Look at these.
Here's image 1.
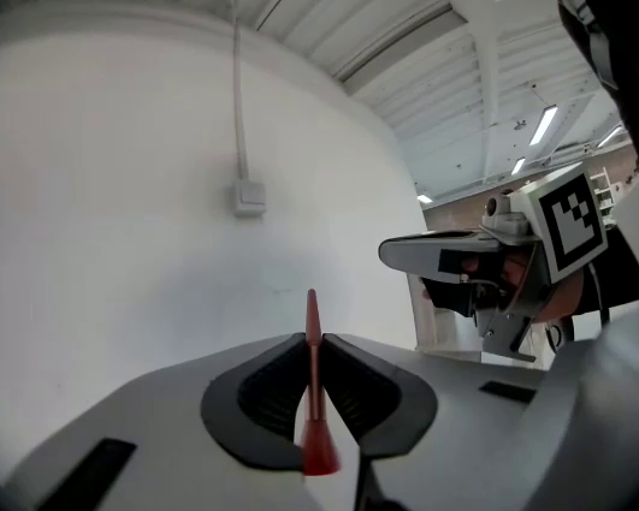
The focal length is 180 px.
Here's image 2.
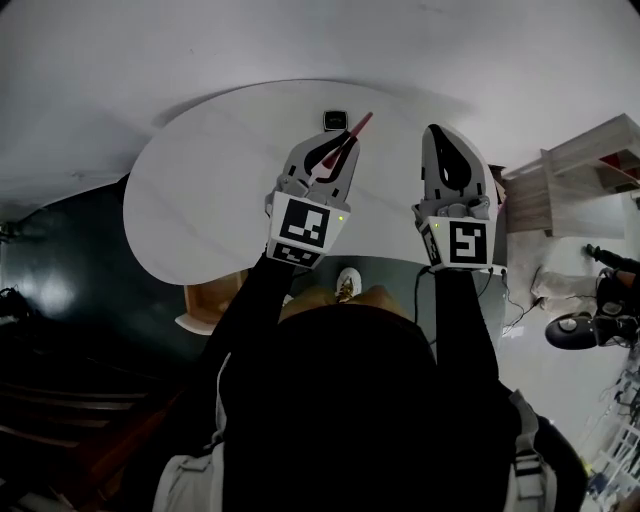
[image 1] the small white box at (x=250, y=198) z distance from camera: 41.9 cm
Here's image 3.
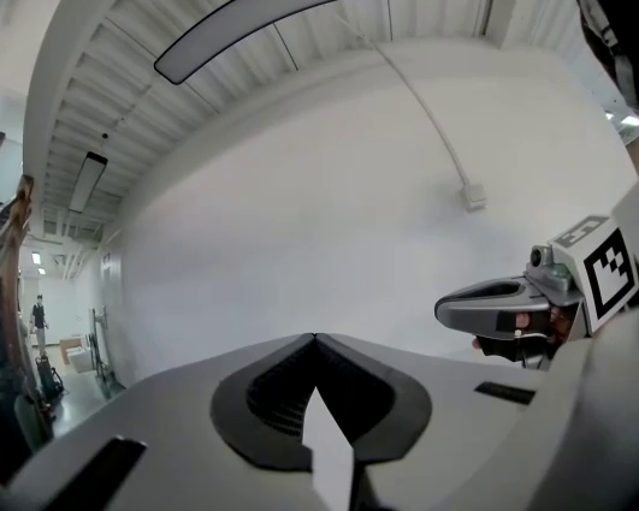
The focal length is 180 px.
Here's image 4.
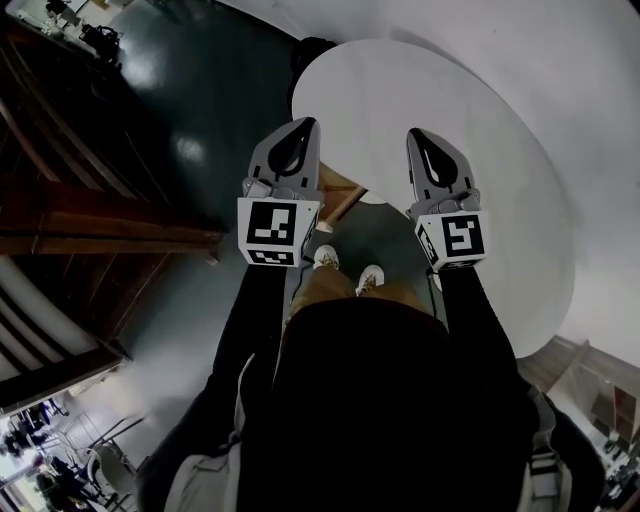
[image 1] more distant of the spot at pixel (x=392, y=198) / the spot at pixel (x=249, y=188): The spot at pixel (x=392, y=198)
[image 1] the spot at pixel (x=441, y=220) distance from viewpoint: 504.2 cm
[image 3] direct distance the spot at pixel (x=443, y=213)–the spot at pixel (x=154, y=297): 189.8 cm
